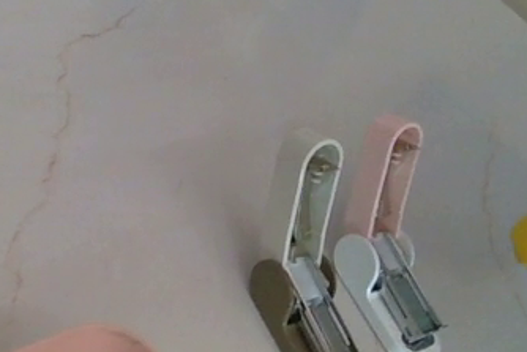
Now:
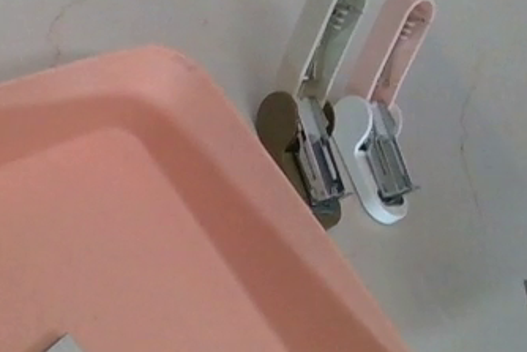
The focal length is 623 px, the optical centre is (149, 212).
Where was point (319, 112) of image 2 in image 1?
[316, 272]
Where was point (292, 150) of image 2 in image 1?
[295, 321]
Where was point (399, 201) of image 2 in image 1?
[429, 340]
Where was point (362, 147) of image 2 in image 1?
[374, 288]
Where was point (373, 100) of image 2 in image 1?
[376, 233]
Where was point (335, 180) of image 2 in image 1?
[349, 346]
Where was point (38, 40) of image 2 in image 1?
out of view
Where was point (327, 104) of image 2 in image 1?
[324, 260]
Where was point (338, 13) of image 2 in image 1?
[312, 173]
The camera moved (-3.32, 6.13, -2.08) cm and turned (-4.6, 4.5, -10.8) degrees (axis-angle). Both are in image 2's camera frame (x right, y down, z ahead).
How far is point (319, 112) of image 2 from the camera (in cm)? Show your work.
Same point in image 1: (316, 272)
Lens distortion: small
Corrected for the turn = (316, 272) rotated by (4.6, -4.5, 10.8) degrees = (255, 246)
Disparity in y = 246 - 112 = 134 px
Pixels from centre = 246 - 212 = 34 px
Depth = (focal length * move down - pixels from centre * move ahead) / disparity = (623 * 6.13 - 34 * (-2.08)) / 134 = (3818.99 - (-70.72)) / 134 = 3889.71 / 134 = 29.0 cm
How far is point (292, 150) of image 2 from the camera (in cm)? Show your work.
Same point in image 1: (295, 321)
Lens distortion: small
Corrected for the turn = (295, 321) rotated by (4.6, -4.5, 10.8) degrees = (225, 289)
Disparity in y = 289 - 150 = 139 px
Pixels from centre = 289 - 212 = 77 px
Depth = (focal length * move down - pixels from centre * move ahead) / disparity = (623 * 6.13 - 77 * (-2.08)) / 139 = (3818.99 - (-160.16)) / 139 = 3979.15 / 139 = 28.6 cm
